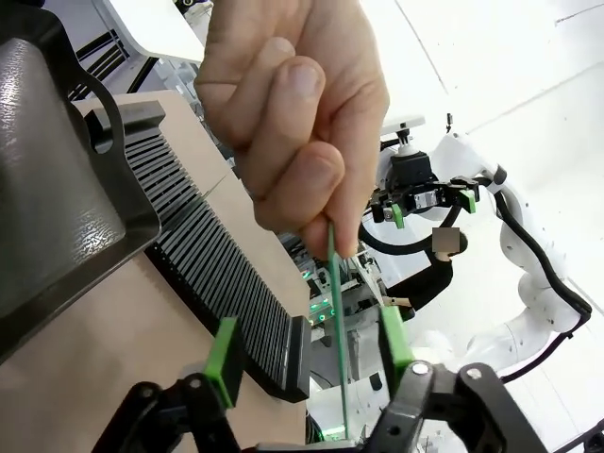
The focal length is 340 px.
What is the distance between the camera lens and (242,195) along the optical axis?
750mm

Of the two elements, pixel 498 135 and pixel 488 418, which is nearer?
pixel 488 418

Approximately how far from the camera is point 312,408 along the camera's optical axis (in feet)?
2.51

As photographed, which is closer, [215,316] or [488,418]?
[488,418]

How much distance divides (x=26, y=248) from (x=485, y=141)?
4544mm

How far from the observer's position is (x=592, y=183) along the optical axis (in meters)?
3.28

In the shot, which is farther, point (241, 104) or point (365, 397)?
point (365, 397)

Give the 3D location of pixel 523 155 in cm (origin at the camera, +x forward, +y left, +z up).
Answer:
(380.2, -293.4, 101.0)

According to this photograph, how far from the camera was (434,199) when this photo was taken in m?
0.45

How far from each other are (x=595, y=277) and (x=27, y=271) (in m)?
3.98

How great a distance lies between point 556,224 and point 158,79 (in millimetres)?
4580

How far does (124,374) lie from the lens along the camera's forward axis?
0.860ft

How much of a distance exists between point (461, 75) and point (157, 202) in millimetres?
4110

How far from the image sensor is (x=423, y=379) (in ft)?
0.32

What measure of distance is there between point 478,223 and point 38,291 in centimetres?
493.1

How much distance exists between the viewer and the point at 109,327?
0.28 metres

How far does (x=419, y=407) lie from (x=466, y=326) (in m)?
3.79

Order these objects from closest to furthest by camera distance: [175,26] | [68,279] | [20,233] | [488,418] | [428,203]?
[488,418] → [20,233] → [68,279] → [428,203] → [175,26]

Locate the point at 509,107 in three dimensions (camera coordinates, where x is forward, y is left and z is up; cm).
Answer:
(353.5, -258.9, 155.3)

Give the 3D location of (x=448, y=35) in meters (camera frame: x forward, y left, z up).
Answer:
(3.253, -1.699, 2.267)

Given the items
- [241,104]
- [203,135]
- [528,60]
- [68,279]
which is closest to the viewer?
[241,104]

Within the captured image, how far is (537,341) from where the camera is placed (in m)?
0.64

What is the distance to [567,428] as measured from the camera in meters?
1.79
